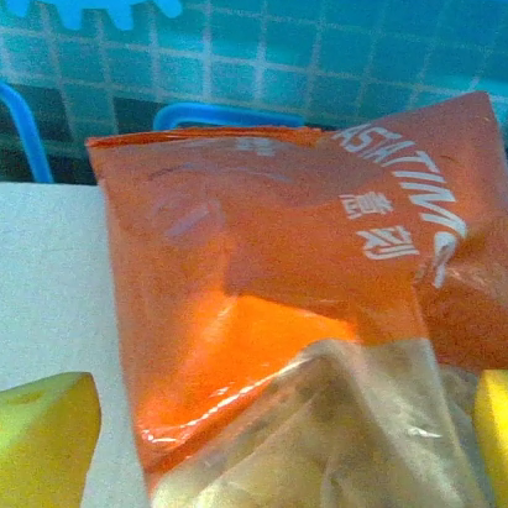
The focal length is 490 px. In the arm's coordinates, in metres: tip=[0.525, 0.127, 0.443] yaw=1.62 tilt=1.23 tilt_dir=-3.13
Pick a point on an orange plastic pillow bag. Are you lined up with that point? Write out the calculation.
Orange plastic pillow bag: at (302, 236)
Where the gripper would land if lowered straight down: (257, 499)
Offset right in the image ≈ 0.006 m
Offset up in the image ≈ 0.050 m
Image right, in the arm's axes = (cos(yaw), sin(yaw)) = (cos(1.62), sin(1.62)) = (-0.049, 0.999)
Image up, in the arm's axes = (-sin(yaw), cos(yaw)) = (-0.999, -0.049)
Move = offset right × image right + offset up × image up = 0.006 × (-0.049, 0.999) + 0.050 × (-0.999, -0.049) = (-0.050, 0.004) m
New position = tip + move = (0.525, 0.127) + (-0.050, 0.004) = (0.475, 0.131) m
Distance to move = √((-0.050)² + 0.004²) = 0.050 m
Lined up (within 0.02 m)? 0.050 ≥ 0.02, so no
